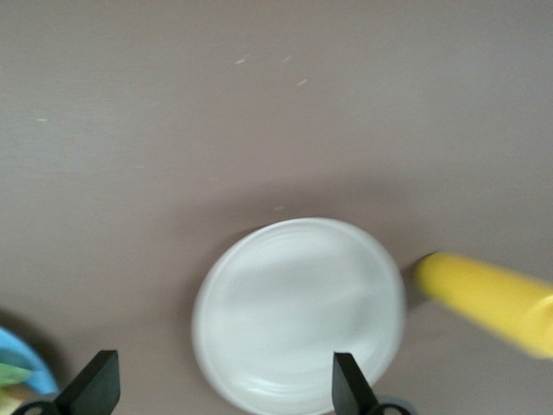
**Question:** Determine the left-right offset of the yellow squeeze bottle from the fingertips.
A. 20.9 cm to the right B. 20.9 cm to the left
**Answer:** A

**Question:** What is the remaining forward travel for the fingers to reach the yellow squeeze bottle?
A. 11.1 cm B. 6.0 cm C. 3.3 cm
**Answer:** A

